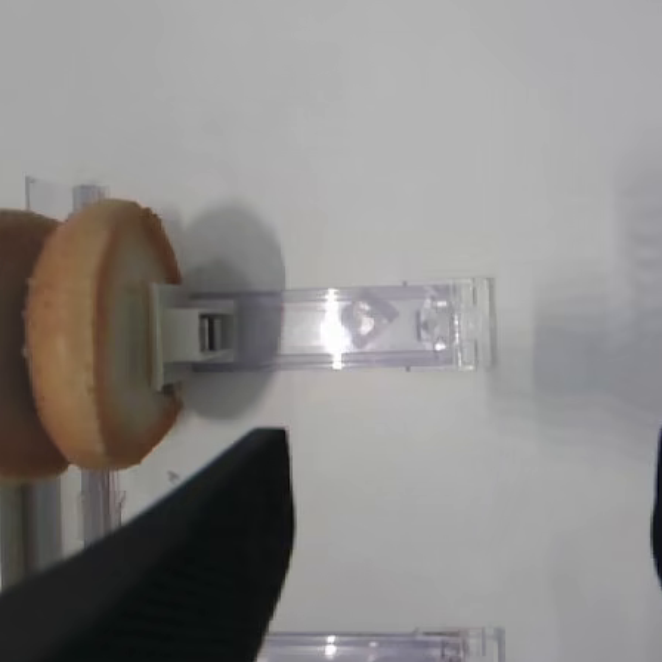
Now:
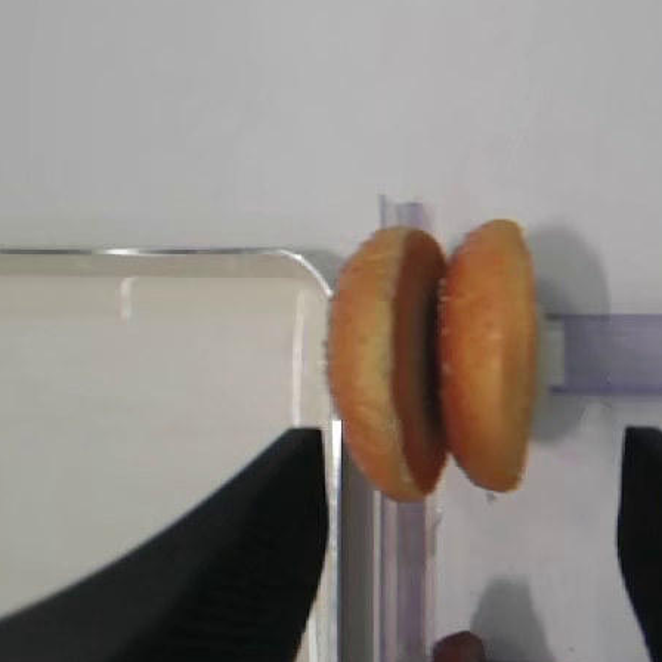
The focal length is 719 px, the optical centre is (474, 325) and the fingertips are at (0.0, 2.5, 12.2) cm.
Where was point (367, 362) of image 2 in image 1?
out of view
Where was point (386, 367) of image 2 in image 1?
out of view
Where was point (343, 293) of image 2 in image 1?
out of view
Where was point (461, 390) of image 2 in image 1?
[31, 371]
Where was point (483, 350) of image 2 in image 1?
[45, 330]
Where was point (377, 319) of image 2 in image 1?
out of view
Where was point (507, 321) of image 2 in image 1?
[70, 300]
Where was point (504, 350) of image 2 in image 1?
[67, 329]
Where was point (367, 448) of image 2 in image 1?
out of view
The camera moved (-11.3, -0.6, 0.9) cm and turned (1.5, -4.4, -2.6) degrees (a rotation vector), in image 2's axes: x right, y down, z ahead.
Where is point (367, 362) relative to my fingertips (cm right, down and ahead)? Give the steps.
In image 1: out of view, so can't triangulate
Depth: about 20.5 cm
Right of the camera = (x - centre x) * depth / focal length = (367 - 474) * 20.5 / 719 = -3.1 cm
Down from the camera = (y - centre y) * depth / focal length = (362 - 325) * 20.5 / 719 = 1.1 cm
Offset = (right, down, depth) - fingertips = (-3.1, 1.1, 20.5) - (0.0, 2.5, 12.2) = (-3.1, -1.4, 8.3) cm
Would the fingertips close on that exact spot? no
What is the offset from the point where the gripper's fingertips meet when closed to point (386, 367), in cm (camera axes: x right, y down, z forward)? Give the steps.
In image 1: out of view, so can't triangulate
Depth: about 20.5 cm
Right of the camera = (x - centre x) * depth / focal length = (386 - 474) * 20.5 / 719 = -2.5 cm
Down from the camera = (y - centre y) * depth / focal length = (367 - 325) * 20.5 / 719 = 1.2 cm
Offset = (right, down, depth) - fingertips = (-2.5, 1.2, 20.5) - (0.0, 2.5, 12.2) = (-2.5, -1.3, 8.3) cm
Would the fingertips close on that exact spot? no
